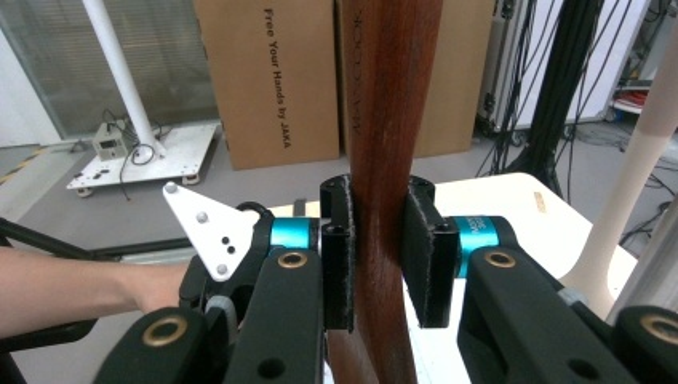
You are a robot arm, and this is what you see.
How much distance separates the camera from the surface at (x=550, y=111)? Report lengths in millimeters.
Approximately 1259 millimeters.
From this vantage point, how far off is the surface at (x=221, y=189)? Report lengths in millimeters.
I'd say 1837 millimeters.
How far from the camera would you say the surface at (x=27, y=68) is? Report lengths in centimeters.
The surface at (x=27, y=68) sits about 218.9 centimeters away.
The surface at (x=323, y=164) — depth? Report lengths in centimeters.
About 200.3 centimeters from the camera.
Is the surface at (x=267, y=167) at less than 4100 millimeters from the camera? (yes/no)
yes
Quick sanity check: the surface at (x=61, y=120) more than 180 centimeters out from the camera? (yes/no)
yes
